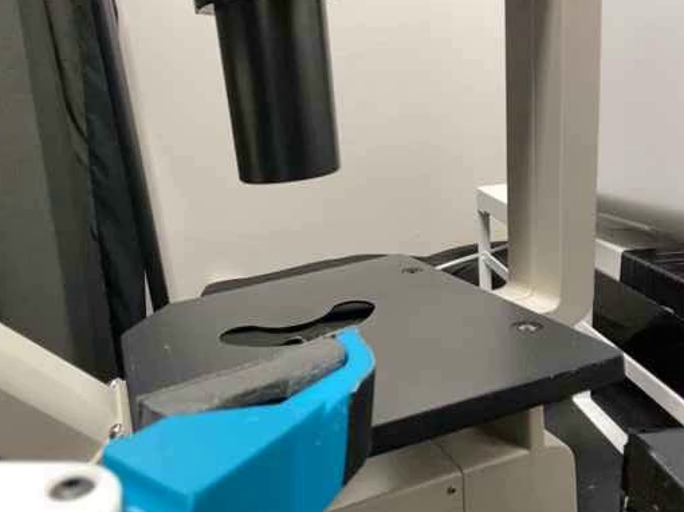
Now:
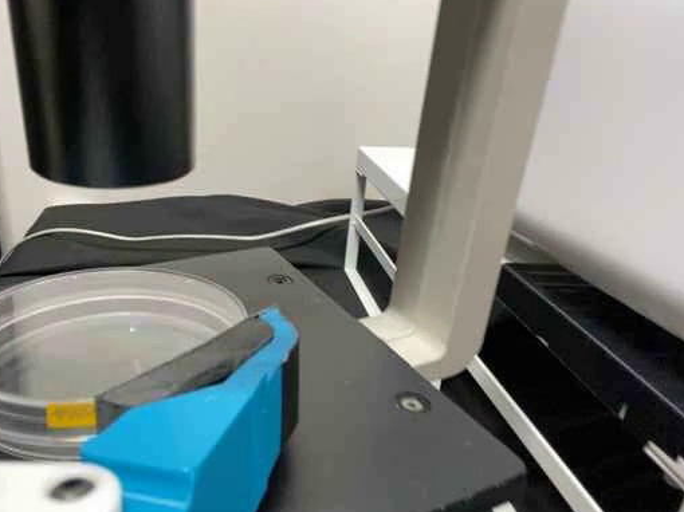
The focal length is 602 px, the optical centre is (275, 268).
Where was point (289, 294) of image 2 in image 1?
[419, 280]
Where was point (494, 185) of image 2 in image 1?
[572, 157]
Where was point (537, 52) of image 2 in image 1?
[584, 52]
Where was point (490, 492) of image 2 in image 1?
[591, 369]
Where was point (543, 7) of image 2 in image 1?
[581, 19]
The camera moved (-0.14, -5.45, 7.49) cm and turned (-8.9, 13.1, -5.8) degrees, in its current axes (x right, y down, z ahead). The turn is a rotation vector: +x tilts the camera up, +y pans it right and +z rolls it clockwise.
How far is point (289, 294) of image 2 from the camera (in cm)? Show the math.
Match in image 1: (419, 280)
Lens distortion: small
With the camera's turn undone = (419, 280) rotated by (8.9, -13.1, 5.8) degrees = (282, 194)
Disparity in y = 194 - 294 = -100 px
Pixels from centre = 194 - 268 = -74 px
Depth = (focal length · move down - pixels from centre · move ahead) / disparity = (602 · (-5.45) - (-74) · 7.49) / (-100) = (-3280.9 - (-554.26)) / (-100) = -2726.64 / (-100) = 27.3 cm
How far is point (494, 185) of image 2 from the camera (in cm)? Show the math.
Match in image 1: (572, 157)
Lens distortion: small
With the camera's turn undone = (572, 157) rotated by (8.9, -13.1, 5.8) degrees = (437, 93)
Disparity in y = 93 - 185 = -92 px
Pixels from centre = 93 - 268 = -175 px
Depth = (focal length · move down - pixels from centre · move ahead) / disparity = (602 · (-5.45) - (-175) · 7.49) / (-92) = (-3280.9 - (-1310.75)) / (-92) = -1970.15 / (-92) = 21.4 cm
